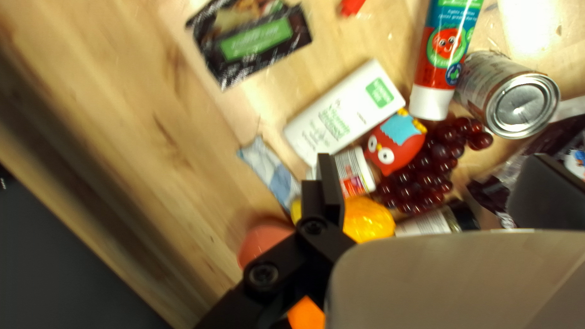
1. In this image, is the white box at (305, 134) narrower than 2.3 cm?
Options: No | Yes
No
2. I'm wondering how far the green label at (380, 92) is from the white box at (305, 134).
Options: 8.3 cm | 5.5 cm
8.3 cm
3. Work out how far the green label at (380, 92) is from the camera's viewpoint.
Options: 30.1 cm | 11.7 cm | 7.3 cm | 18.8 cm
30.1 cm
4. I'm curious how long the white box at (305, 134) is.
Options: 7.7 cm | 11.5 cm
11.5 cm
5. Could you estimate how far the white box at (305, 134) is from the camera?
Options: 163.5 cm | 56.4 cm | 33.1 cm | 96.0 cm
33.1 cm
